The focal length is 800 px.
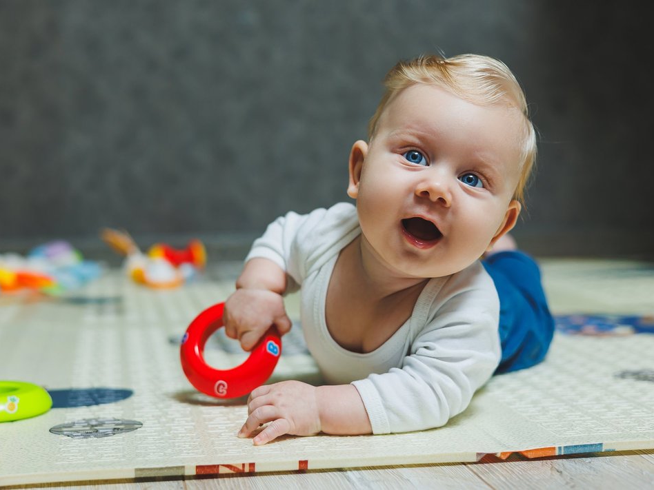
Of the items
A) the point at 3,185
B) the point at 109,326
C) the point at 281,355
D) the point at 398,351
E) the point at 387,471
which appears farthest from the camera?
the point at 3,185

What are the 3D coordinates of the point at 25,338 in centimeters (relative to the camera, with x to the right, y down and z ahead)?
(-44, 14, 117)

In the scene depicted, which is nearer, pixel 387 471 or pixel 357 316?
pixel 387 471

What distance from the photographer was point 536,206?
246 cm

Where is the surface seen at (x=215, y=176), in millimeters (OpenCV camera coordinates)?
(-310, -192, 2230)

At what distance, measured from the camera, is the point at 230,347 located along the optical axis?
1.12 m

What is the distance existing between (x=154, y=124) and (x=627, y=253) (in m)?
1.45

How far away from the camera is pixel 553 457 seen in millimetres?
694

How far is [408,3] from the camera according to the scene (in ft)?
7.52

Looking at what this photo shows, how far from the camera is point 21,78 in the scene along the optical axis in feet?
6.92

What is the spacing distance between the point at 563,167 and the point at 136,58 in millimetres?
1291

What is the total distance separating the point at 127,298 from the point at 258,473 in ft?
3.24

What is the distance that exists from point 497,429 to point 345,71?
5.45ft

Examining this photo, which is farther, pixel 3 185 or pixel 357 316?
pixel 3 185

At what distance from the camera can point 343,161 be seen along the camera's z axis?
2288 mm

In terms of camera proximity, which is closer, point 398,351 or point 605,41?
point 398,351

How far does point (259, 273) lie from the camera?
88cm

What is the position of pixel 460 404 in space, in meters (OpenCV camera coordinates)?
(0.12, 0.15, 0.76)

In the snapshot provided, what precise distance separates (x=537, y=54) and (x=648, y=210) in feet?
2.00

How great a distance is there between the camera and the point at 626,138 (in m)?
2.47

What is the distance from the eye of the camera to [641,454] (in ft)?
2.30

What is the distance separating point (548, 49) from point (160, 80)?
3.72ft

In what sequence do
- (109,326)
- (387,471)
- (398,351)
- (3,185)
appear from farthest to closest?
(3,185)
(109,326)
(398,351)
(387,471)
